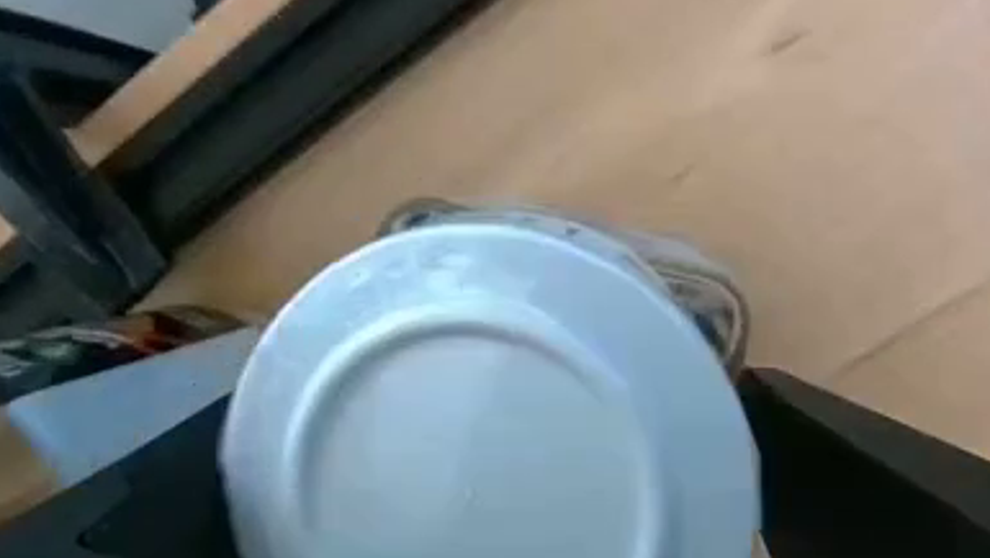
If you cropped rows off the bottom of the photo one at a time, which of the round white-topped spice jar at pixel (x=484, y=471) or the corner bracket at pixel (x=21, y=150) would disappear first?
the round white-topped spice jar

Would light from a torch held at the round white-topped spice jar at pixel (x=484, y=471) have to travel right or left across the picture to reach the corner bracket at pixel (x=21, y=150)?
left

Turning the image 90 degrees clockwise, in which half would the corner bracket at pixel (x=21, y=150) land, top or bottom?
top

